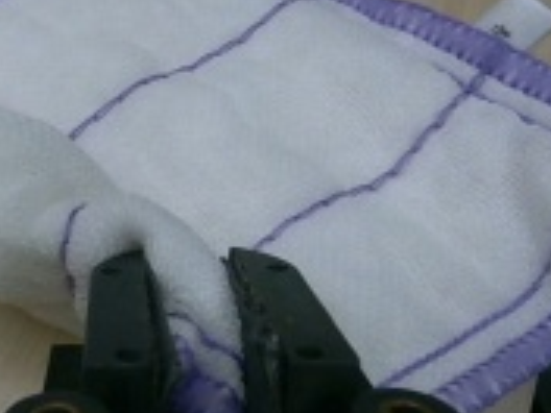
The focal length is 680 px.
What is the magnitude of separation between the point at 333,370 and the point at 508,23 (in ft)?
0.432

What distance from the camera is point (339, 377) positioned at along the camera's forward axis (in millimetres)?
75

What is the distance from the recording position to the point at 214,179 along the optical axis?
0.429 ft

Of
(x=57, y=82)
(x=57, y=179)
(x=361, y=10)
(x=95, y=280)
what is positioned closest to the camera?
(x=95, y=280)

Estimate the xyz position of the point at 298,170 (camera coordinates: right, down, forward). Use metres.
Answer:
(0.004, -0.007, 0.135)

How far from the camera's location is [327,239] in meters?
0.122

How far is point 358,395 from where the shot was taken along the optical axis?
0.074 meters

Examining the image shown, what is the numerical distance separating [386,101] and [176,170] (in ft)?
0.159

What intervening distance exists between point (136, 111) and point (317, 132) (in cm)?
3.8

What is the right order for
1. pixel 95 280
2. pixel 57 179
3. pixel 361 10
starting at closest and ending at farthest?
pixel 95 280
pixel 57 179
pixel 361 10

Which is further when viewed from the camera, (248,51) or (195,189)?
(248,51)

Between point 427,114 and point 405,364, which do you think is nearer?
point 405,364

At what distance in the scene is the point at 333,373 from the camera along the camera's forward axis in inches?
2.93

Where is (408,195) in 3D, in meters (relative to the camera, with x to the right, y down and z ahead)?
(0.024, -0.002, 0.134)

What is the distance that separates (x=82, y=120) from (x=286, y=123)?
4.3 centimetres

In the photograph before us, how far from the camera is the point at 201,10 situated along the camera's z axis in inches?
6.69

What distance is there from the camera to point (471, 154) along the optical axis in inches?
5.60

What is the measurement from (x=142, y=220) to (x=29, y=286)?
0.021m

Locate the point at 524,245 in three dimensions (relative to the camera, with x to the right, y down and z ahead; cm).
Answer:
(4.2, 0.7, 12.8)

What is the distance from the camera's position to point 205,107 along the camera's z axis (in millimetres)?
145

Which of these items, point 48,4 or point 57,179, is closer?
point 57,179

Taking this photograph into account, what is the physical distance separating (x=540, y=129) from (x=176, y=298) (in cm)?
8.7

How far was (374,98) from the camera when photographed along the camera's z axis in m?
0.152
